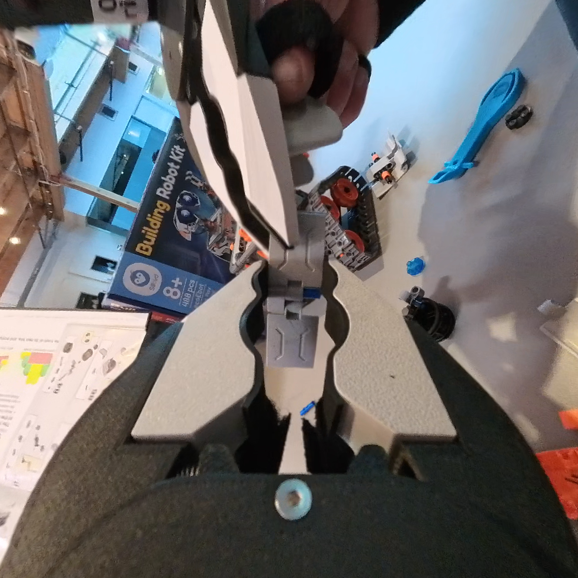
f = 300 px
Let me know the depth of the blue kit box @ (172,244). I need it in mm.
roughly 424 mm
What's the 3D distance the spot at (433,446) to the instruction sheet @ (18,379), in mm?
roughly 503 mm
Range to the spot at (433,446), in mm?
roughly 60 mm
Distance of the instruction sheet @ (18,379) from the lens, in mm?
roughly 387 mm
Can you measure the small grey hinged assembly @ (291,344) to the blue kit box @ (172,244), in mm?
roughly 336 mm
